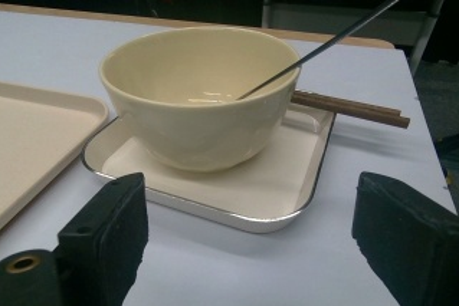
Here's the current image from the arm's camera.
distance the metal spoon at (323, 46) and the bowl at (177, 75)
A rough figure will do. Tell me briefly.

Just about 113 mm.

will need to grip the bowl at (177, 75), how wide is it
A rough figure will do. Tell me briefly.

Something like 98 mm.

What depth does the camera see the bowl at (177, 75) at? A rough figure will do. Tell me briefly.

Somewhere near 241 mm.

